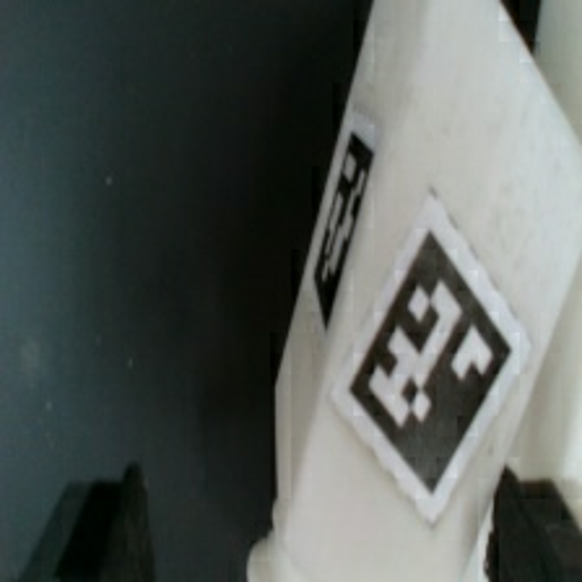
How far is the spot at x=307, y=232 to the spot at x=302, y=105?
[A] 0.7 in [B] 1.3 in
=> [A] 0.7 in
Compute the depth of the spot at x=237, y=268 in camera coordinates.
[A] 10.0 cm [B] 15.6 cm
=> [A] 10.0 cm
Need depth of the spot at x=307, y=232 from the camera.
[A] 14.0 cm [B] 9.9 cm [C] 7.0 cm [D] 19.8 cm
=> [B] 9.9 cm
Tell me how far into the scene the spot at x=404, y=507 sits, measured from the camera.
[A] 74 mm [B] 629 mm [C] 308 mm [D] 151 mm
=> [A] 74 mm
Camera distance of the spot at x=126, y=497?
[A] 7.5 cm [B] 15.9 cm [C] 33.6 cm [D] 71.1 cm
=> [A] 7.5 cm
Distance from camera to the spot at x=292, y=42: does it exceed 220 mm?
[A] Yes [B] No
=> [B] No
